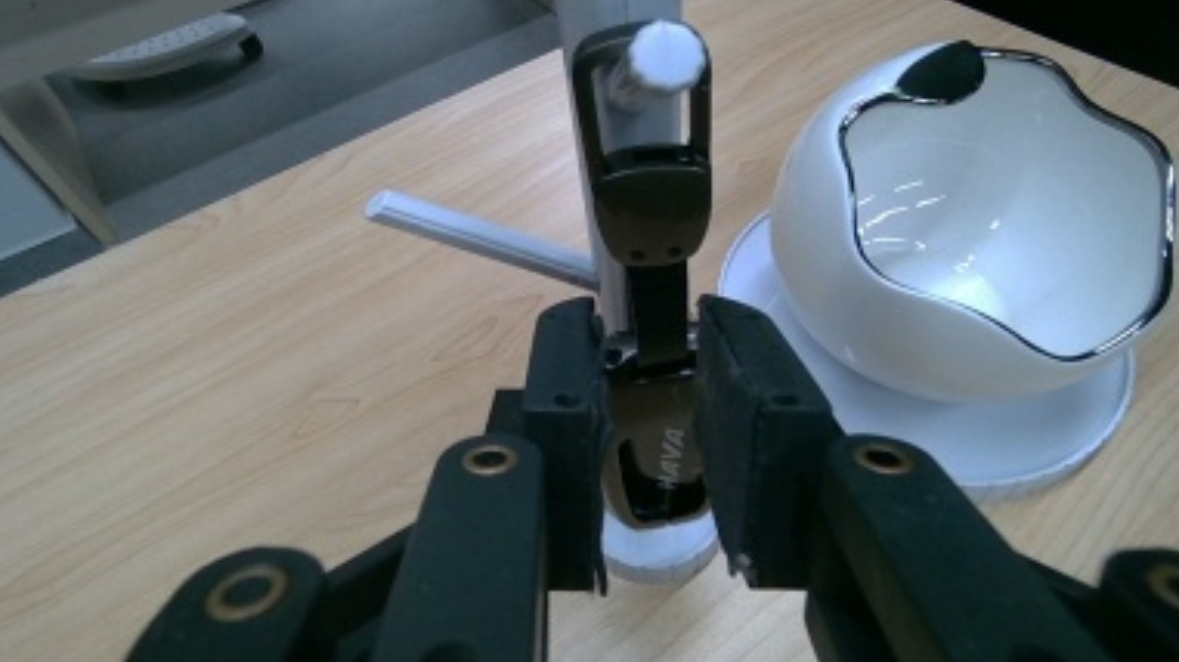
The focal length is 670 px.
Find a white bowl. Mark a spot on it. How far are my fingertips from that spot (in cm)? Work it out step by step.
Where the fingertips would meet: pixel (636, 360), depth ≈ 11.4 cm
White bowl: pixel (973, 218), depth ≈ 28.7 cm
Forward = object depth - fingertip depth = 28.7 - 11.4 = 17.3 cm
Right of the fingertips ≈ 16.0 cm
Down from the fingertips ≈ -5.0 cm
Total distance = sqrt(forward^2 + right^2 + down^2) = sqrt(17.3^2 + 16.0^2 + (-5.0)^2) = 24.1 cm
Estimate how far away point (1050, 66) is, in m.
0.250
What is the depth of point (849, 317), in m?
0.226
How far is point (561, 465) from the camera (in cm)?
7.7
